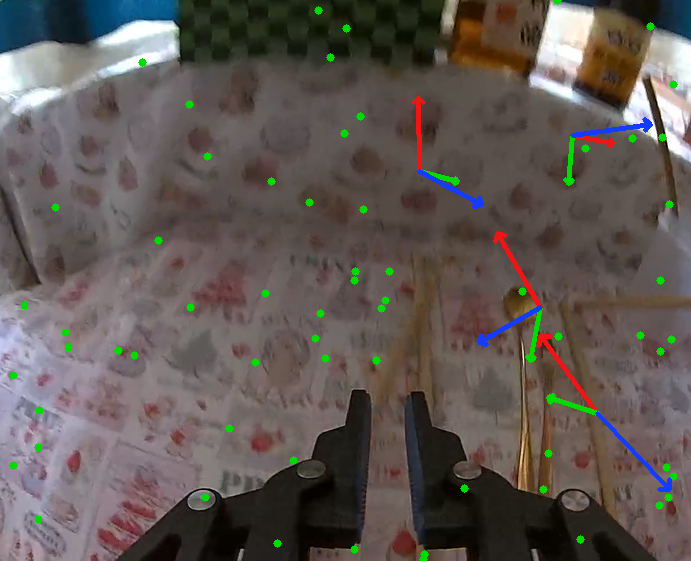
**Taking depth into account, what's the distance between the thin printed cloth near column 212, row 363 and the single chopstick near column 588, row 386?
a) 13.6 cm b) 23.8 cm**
b) 23.8 cm

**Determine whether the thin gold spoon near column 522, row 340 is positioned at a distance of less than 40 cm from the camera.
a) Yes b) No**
a) Yes

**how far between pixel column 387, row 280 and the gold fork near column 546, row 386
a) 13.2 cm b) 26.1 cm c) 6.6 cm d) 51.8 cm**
a) 13.2 cm

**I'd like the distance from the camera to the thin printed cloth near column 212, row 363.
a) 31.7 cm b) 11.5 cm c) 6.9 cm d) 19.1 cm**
d) 19.1 cm

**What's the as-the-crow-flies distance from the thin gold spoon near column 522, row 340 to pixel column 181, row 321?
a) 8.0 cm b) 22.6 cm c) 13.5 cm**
b) 22.6 cm

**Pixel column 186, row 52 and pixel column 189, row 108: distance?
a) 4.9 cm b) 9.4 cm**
a) 4.9 cm

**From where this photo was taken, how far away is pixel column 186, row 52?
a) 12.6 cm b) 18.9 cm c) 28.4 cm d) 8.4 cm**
b) 18.9 cm

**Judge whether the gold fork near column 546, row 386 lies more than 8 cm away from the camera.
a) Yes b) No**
a) Yes

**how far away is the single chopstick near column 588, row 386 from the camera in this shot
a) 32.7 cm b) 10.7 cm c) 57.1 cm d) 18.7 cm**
d) 18.7 cm

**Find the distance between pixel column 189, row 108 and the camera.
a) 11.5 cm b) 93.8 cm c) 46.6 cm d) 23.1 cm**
d) 23.1 cm

